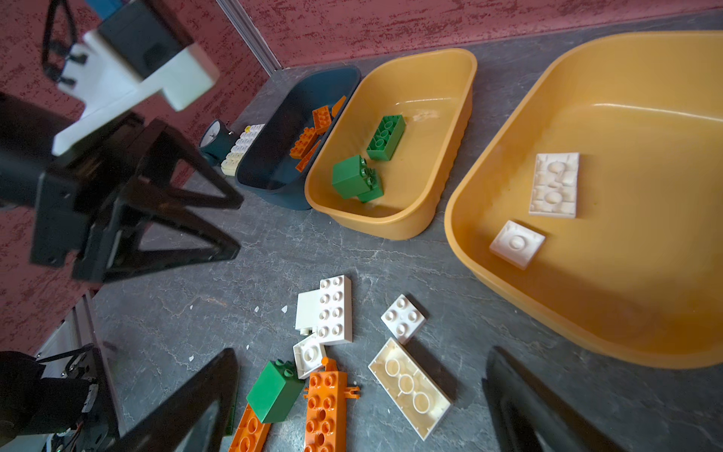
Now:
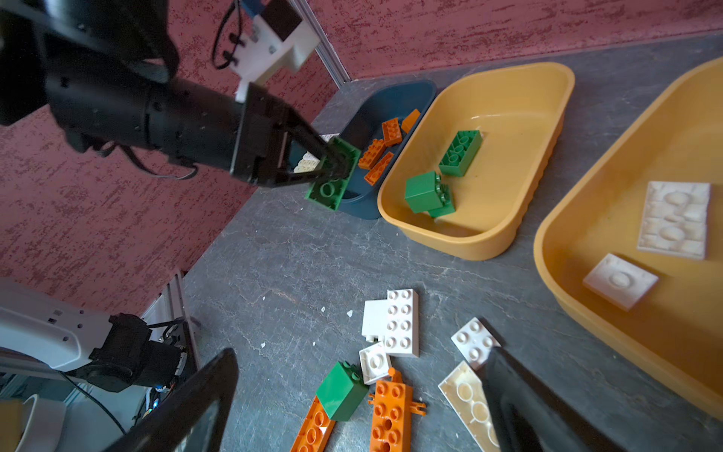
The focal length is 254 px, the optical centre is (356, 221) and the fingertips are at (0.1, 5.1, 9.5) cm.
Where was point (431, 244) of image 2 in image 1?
[360, 228]
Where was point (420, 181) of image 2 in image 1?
[345, 167]
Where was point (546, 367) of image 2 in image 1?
[463, 331]
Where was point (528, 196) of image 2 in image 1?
[442, 175]
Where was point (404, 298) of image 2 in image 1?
[336, 285]
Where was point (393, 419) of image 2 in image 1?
[326, 409]
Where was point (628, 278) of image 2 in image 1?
[523, 240]
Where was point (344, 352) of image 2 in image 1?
[279, 350]
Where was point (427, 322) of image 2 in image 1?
[360, 306]
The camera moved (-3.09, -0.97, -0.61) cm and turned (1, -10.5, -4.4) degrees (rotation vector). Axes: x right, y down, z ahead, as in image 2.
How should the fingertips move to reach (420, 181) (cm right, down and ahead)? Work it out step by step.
Same point in image 1: (345, 167)
Lens distortion: small
Without the rotation = (345, 167) rotated by (-1, 10.5, 4.4) degrees = (396, 172)
Parallax in x = 396 - 420 = -24 px
Pixels from centre = 396 - 356 = 40 px
Depth = (focal length · move right - pixels from centre · move ahead) / parallax = (254 · (-3.09) - 40 · (-0.61)) / (-24) = (-784.86 - (-24.4)) / (-24) = -760.46 / (-24) = 31.7 cm
Right of the camera ≈ 8.0 cm
Down from the camera ≈ -4.6 cm
From the fingertips = (right, down, depth) - fingertips = (8.0, -4.6, 31.7) - (0.1, 5.1, 9.5) = (7.9, -9.7, 22.2) cm
If I closed now, would that point be between the fingertips? no
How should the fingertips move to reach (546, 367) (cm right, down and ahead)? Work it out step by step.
Same point in image 1: (463, 331)
Lens distortion: small
Without the rotation = (463, 331) rotated by (-1, 10.5, 4.4) degrees = (514, 358)
Parallax in x = 514 - 546 = -32 px
Pixels from centre = 514 - 356 = 158 px
Depth = (focal length · move right - pixels from centre · move ahead) / parallax = (254 · (-3.09) - 158 · (-0.61)) / (-32) = (-784.86 - (-96.38)) / (-32) = -688.48 / (-32) = 21.5 cm
Right of the camera ≈ 16.1 cm
Down from the camera ≈ 11.6 cm
From the fingertips = (right, down, depth) - fingertips = (16.1, 11.6, 21.5) - (0.1, 5.1, 9.5) = (16.0, 6.5, 12.0) cm
If I closed now, would that point be between the fingertips? no
